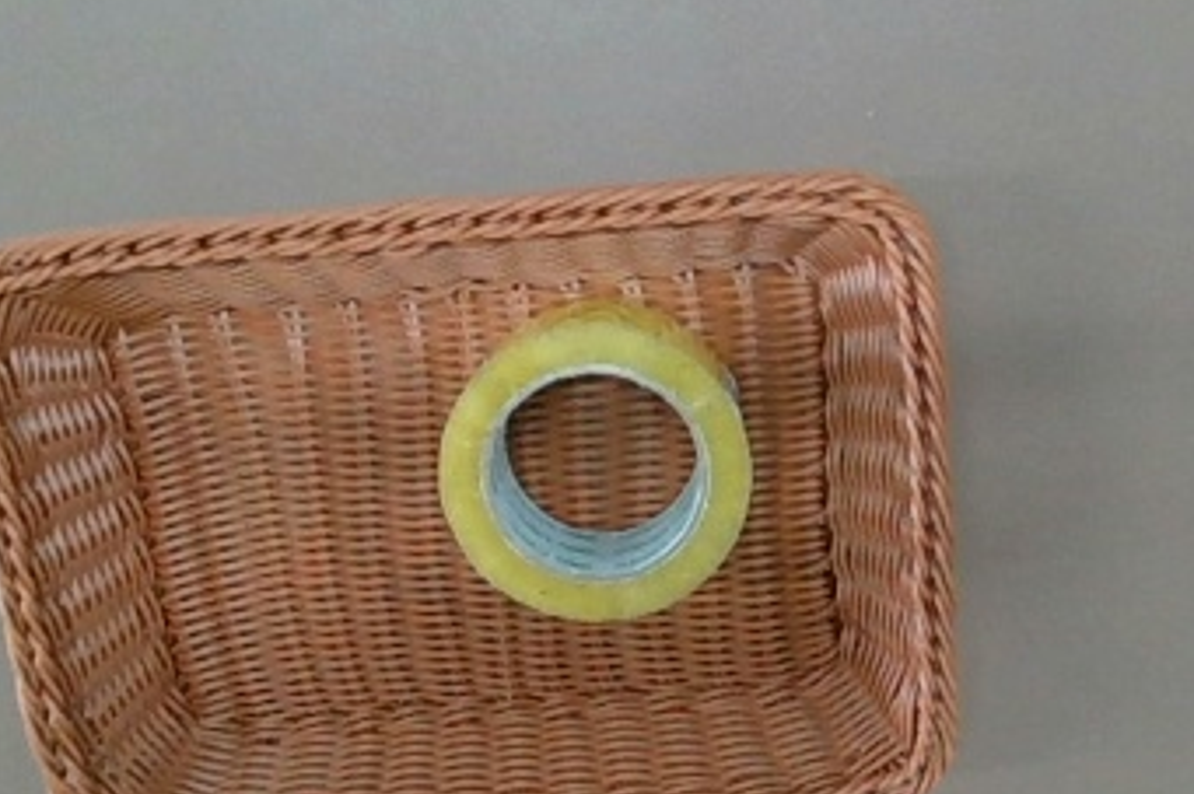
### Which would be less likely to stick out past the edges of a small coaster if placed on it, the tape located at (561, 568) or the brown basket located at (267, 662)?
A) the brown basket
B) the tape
B)

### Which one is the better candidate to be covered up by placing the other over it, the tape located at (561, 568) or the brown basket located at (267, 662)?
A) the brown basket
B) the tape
B)

